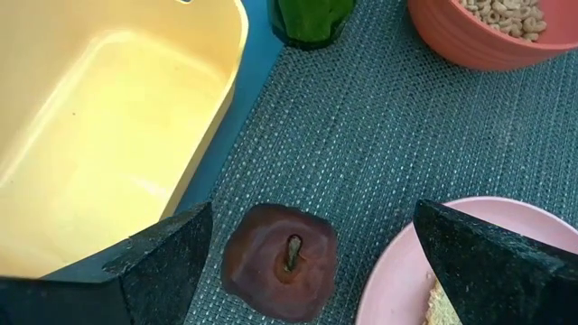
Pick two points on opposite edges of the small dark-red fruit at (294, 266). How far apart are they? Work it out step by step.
True size: about 5.6 cm
Opposite edges: (228, 243), (333, 280)
Apparent size = sqrt((333 - 228)^2 + (280 - 243)^2) = 111 px
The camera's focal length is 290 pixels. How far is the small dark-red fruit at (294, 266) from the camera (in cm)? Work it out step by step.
Distance = focal length * true size / apparent size = 290 * 5.6 / 111 = 14.6 cm
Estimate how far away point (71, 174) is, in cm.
20.5
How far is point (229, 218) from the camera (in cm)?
21.0
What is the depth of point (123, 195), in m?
0.206
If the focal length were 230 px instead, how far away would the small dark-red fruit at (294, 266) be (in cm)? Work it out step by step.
Distance = focal length * true size / apparent size = 230 * 5.6 / 111 = 11.6 cm
